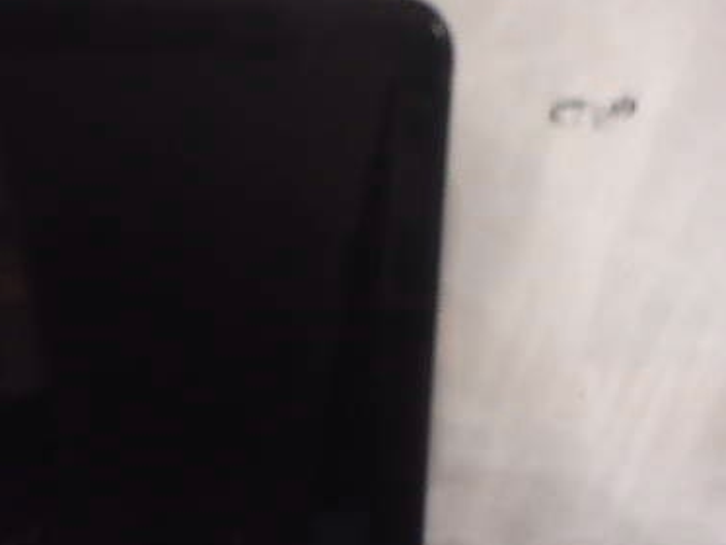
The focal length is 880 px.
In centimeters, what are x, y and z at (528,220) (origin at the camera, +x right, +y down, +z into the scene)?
(2.1, -0.7, 11.4)

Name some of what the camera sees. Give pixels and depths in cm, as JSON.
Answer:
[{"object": "black eraser", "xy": [170, 331], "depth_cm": 9.7}, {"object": "glossy whiteboard", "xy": [664, 347], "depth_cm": 12.7}]

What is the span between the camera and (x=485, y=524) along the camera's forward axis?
0.412 ft

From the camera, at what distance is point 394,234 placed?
10.5 cm

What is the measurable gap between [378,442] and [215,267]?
32 millimetres

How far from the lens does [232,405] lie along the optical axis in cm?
10.2

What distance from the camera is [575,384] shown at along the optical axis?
12.4cm

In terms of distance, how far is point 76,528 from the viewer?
10.0 centimetres

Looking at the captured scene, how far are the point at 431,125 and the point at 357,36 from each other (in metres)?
0.014

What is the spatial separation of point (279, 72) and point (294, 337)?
3.0cm

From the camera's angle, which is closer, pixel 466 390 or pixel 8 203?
pixel 8 203

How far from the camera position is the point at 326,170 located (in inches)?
3.90

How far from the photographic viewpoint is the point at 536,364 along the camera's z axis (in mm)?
121

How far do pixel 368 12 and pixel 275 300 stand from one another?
0.112 feet

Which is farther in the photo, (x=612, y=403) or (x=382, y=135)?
(x=612, y=403)

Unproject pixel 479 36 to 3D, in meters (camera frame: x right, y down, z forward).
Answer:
(0.014, -0.028, 0.105)

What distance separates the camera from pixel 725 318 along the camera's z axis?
0.129 meters

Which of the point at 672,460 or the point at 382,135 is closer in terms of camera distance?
the point at 382,135
